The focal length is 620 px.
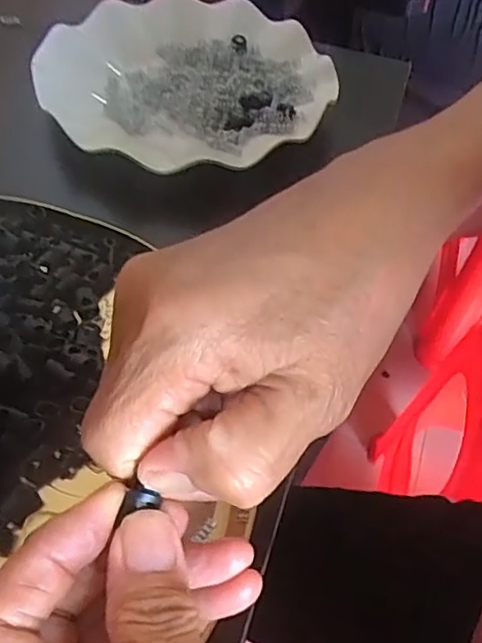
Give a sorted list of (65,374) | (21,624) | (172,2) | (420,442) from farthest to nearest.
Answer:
(420,442)
(172,2)
(65,374)
(21,624)

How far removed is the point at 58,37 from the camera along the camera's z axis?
43.6cm

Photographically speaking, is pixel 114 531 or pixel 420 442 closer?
pixel 114 531

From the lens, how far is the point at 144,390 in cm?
16.3

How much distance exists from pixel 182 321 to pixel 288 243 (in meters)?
0.037

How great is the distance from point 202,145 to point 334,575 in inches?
13.50

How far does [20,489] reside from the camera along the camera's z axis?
0.844ft

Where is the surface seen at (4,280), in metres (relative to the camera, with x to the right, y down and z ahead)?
(-0.116, -0.019, 0.317)

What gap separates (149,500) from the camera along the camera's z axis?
172 mm

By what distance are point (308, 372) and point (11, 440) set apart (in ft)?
0.512

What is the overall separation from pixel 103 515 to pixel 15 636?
0.035 m

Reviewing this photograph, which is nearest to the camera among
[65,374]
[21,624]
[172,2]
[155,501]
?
[21,624]

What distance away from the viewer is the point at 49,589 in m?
0.154

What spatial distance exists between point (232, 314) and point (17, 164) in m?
0.478

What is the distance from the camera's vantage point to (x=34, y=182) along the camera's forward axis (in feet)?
1.926

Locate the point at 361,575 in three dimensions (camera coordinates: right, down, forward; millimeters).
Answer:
(98, 207, 482)

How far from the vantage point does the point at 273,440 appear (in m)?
0.157

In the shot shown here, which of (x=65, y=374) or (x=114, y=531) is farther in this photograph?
(x=65, y=374)

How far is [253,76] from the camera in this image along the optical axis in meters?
0.431

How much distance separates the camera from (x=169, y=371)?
16.0 cm

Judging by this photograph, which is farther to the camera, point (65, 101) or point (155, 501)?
point (65, 101)

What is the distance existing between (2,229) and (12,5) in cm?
31.9

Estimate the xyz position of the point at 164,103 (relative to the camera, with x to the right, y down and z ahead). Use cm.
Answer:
(-4.9, -14.1, 42.3)
